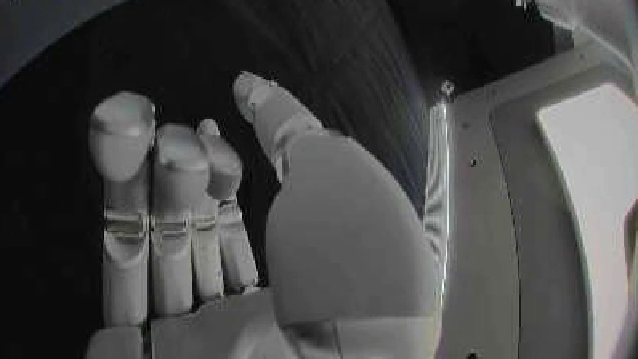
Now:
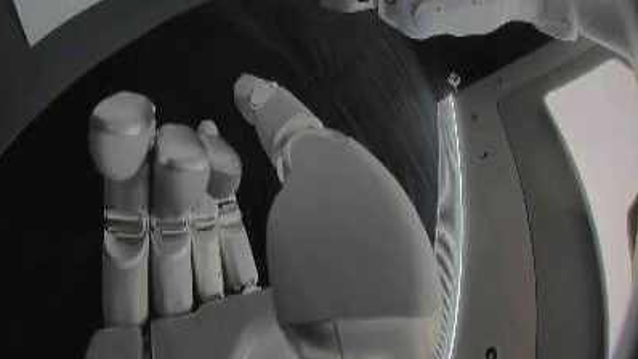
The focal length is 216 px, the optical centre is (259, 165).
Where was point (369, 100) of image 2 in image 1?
[361, 97]
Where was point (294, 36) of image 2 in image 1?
[288, 25]
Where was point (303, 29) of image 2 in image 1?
[298, 19]
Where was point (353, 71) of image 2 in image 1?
[346, 66]
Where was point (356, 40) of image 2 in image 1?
[352, 37]
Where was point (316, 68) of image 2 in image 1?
[309, 59]
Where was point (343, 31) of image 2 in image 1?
[339, 26]
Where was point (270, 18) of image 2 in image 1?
[265, 5]
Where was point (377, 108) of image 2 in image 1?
[369, 105]
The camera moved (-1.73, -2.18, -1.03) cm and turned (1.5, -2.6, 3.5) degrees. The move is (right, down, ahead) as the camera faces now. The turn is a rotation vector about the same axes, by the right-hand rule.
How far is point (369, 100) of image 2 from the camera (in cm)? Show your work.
Match in image 1: (361, 97)
Lens distortion: too large to triangulate
Estimated depth ≈ 117.1 cm
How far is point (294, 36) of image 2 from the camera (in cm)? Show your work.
Match in image 1: (288, 25)
Lens distortion: too large to triangulate
Estimated depth ≈ 94.1 cm
